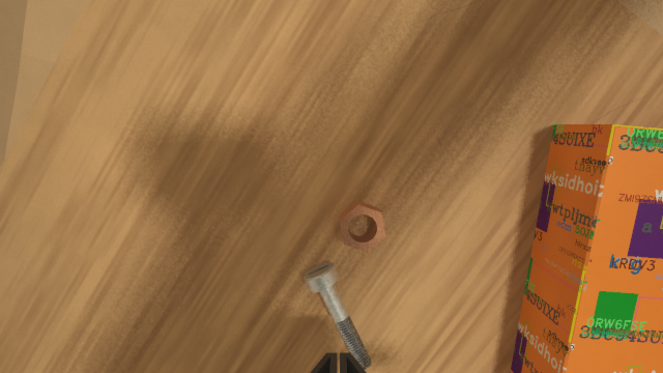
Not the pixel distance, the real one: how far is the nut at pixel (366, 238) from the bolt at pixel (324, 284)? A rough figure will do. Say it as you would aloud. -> Three centimetres
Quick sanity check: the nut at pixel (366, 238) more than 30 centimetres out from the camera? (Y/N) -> N
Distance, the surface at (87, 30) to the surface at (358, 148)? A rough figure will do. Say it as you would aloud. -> Thirteen centimetres
